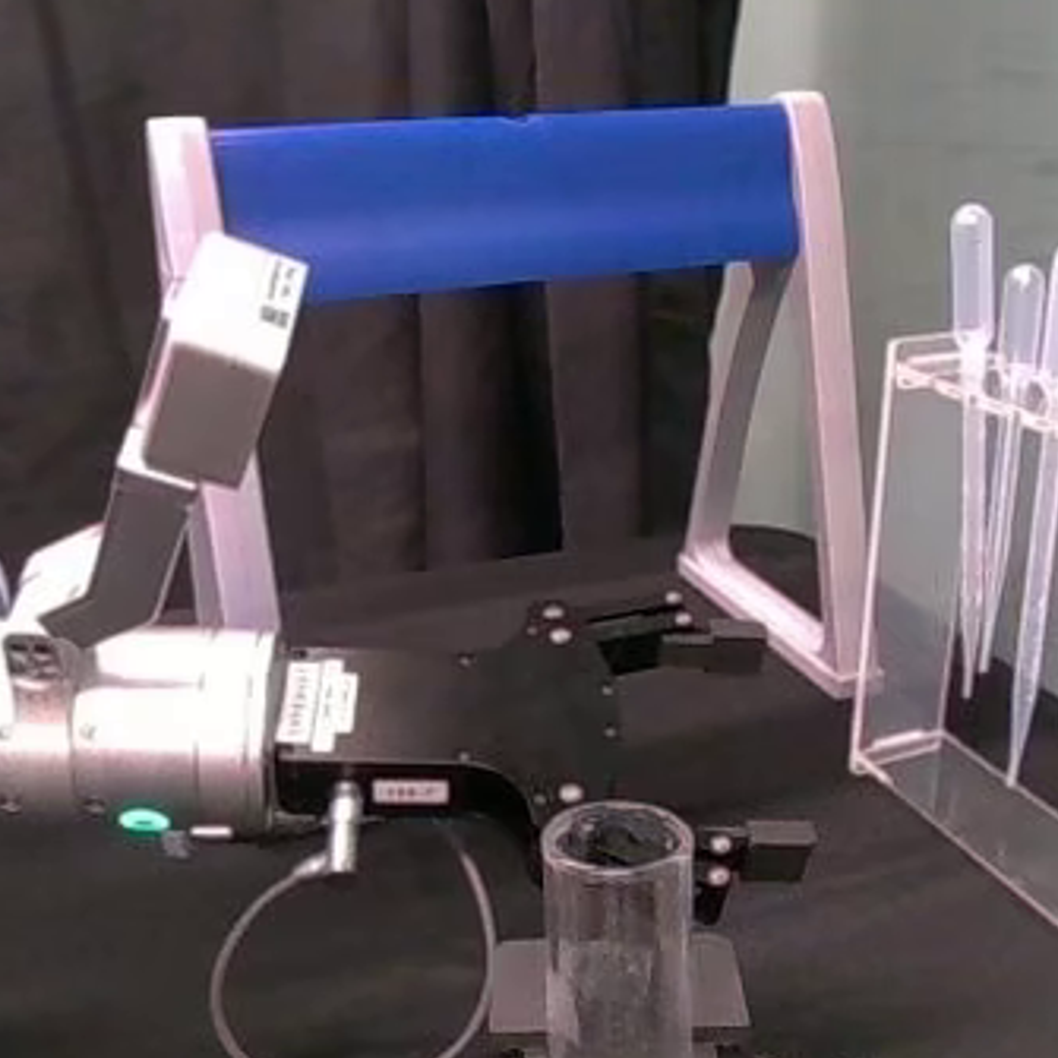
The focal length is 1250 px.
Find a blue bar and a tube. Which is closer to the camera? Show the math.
Blue bar: pixel (396, 206), depth ~ 51.5 cm
Tube: pixel (642, 914), depth ~ 14.2 cm
Comparison: 14.2 < 51.5
Closer to the camera: tube
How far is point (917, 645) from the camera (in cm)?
55.1
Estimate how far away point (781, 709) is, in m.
0.612
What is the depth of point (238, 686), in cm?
34.8
